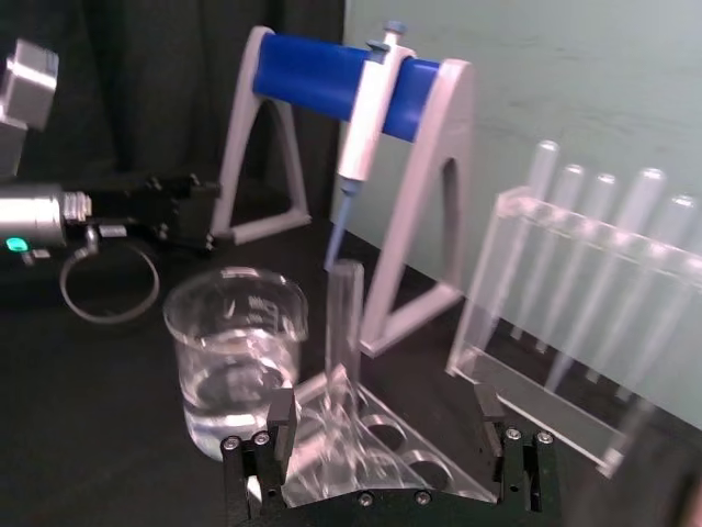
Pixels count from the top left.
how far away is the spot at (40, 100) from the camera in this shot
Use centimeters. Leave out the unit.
29.7
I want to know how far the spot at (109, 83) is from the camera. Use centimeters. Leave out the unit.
74.9
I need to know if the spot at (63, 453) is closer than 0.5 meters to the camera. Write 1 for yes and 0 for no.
1
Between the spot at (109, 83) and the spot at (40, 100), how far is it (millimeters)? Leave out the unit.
536
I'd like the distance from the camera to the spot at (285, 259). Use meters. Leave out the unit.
0.608
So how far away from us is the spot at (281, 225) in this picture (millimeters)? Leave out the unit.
688
